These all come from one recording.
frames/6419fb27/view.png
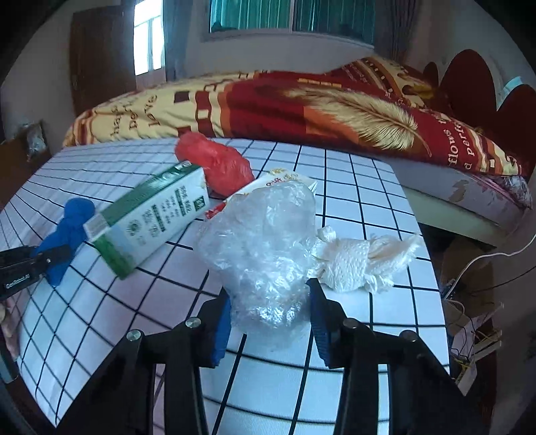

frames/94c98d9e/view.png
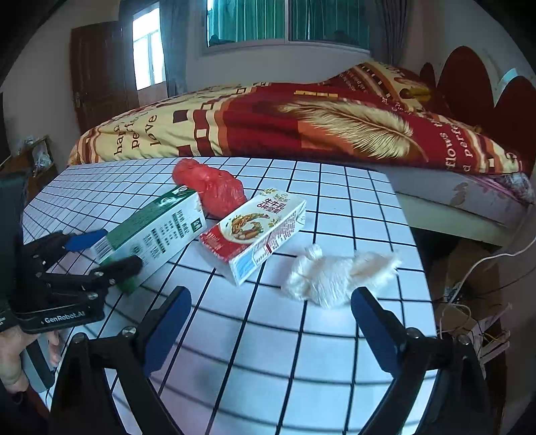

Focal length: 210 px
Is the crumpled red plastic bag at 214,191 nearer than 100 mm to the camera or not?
No.
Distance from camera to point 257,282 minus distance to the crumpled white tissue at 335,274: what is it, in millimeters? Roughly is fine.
39
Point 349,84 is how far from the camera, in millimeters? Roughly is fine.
1016
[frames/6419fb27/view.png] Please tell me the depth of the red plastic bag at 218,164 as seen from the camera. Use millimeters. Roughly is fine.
197
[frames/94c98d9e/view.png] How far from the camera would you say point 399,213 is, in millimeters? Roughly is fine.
249
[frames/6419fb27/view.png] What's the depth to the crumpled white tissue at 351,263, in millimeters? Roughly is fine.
135
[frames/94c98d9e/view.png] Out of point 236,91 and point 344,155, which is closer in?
point 344,155
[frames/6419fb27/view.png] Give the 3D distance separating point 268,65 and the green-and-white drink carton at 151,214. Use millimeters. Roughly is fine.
1817
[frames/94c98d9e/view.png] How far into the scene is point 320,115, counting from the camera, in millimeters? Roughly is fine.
373
